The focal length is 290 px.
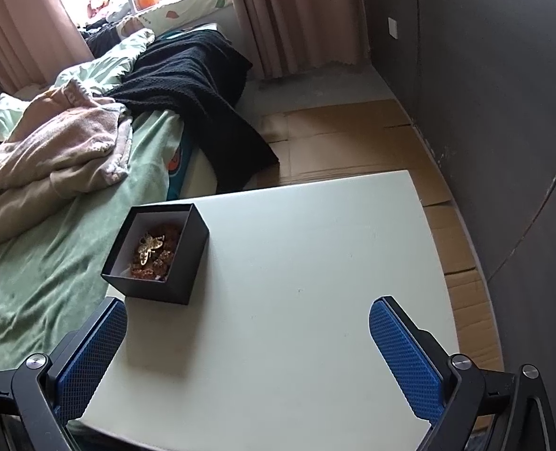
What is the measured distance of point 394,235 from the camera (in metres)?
0.324

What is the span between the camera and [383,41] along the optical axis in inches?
45.18

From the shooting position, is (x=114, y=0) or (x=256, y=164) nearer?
(x=256, y=164)

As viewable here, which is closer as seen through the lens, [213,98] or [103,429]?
[103,429]

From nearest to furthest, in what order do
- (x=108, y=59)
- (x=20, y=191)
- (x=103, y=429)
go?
(x=103, y=429), (x=20, y=191), (x=108, y=59)

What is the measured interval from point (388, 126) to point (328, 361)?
42.94 inches

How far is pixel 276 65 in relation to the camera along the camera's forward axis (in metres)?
1.414

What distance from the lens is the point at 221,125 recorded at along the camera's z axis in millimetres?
825

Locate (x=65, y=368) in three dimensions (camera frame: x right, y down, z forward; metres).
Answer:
(-0.060, 0.043, 0.060)

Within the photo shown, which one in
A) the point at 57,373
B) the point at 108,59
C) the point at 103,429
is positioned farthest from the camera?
the point at 108,59

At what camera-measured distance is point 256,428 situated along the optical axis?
226 mm

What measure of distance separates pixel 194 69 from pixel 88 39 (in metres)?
1.200

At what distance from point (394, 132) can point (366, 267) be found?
3.127ft

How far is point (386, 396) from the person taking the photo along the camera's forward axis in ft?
0.732

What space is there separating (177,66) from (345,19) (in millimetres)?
938

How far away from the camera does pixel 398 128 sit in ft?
3.574

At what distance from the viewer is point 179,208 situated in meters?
0.351

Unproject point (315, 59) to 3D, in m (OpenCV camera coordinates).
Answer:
(0.226, -0.911, 1.413)

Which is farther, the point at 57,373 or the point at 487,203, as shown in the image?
the point at 487,203

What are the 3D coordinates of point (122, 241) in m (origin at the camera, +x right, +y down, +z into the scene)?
(-0.201, 0.022, 0.341)

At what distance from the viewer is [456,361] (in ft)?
0.224

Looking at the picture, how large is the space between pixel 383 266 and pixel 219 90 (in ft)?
3.145

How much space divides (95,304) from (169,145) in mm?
415
